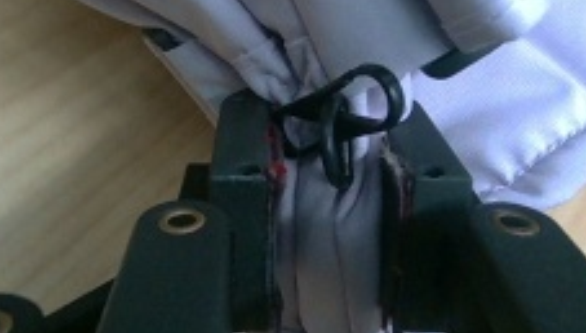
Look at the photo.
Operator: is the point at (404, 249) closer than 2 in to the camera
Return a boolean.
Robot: False
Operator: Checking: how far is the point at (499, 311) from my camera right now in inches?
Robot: Somewhere near 2.6 in.
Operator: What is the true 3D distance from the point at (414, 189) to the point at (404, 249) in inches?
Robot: It's about 0.3 in.
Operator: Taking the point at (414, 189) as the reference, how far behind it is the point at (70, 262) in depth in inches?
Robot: About 2.0 in.
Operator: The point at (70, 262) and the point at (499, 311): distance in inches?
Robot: My estimate is 3.9 in.
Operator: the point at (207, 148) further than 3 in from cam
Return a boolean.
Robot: True
